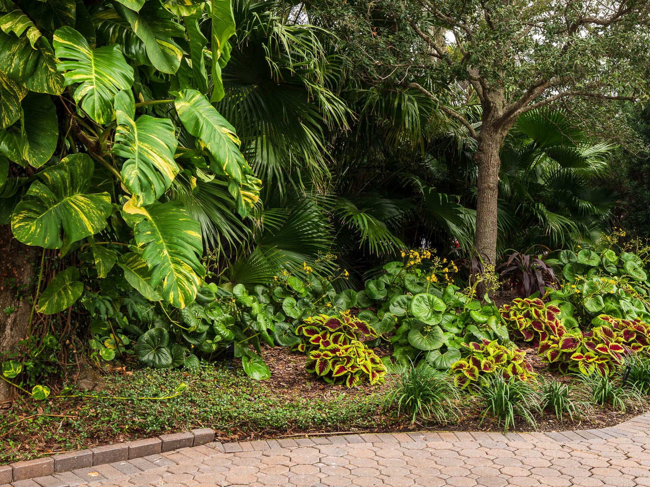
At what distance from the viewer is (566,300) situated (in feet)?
22.5

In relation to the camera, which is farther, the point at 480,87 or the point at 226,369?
the point at 480,87

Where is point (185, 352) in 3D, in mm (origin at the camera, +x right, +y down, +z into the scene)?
(-1205, 945, 5200)

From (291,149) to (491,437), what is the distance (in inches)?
132

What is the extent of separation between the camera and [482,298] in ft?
23.3

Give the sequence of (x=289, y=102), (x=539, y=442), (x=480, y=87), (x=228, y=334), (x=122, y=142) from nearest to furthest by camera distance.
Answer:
(x=122, y=142)
(x=539, y=442)
(x=228, y=334)
(x=289, y=102)
(x=480, y=87)

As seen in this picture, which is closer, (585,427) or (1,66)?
(1,66)

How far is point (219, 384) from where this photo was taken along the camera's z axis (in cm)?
486

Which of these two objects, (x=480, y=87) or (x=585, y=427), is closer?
(x=585, y=427)

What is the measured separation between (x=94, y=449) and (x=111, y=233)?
156 cm

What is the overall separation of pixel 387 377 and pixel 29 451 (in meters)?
2.98

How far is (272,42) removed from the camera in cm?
604

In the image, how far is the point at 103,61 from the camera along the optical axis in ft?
10.6

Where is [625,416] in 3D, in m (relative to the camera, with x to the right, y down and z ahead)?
(2.46, 1.42, 4.85)

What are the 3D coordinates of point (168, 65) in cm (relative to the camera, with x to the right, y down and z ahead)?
(-92, -105, 355)

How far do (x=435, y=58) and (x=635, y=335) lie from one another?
4.11m

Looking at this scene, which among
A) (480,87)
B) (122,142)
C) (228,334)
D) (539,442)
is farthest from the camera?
(480,87)

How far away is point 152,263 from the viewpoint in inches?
128

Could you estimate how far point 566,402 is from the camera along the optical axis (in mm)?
4671

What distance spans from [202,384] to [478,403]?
86.4 inches

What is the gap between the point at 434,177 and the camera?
8.53 meters

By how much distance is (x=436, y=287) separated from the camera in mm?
6731

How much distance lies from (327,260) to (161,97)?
271cm
